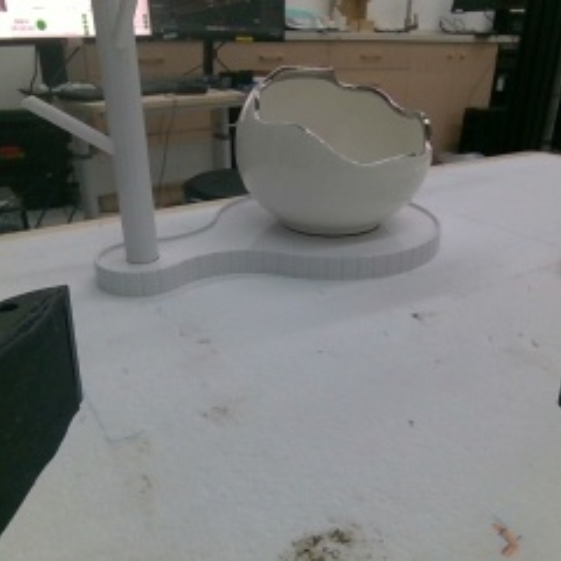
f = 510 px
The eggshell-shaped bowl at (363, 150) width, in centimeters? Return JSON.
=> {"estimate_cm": 12.4}
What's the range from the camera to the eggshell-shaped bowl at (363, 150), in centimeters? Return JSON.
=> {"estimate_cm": 39.0}
